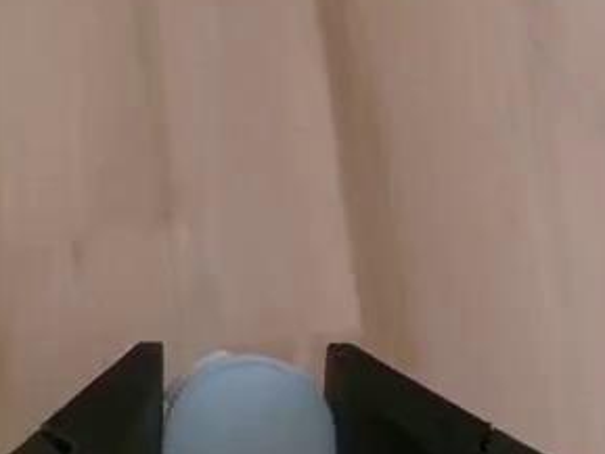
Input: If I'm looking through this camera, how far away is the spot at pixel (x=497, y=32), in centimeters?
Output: 21.9 cm
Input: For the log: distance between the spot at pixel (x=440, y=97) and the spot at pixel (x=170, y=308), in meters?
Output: 0.101 m
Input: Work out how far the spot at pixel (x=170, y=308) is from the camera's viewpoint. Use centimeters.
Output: 17.6 cm
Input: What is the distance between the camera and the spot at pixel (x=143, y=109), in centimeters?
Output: 18.6 cm
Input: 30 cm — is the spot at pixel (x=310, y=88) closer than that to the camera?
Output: yes
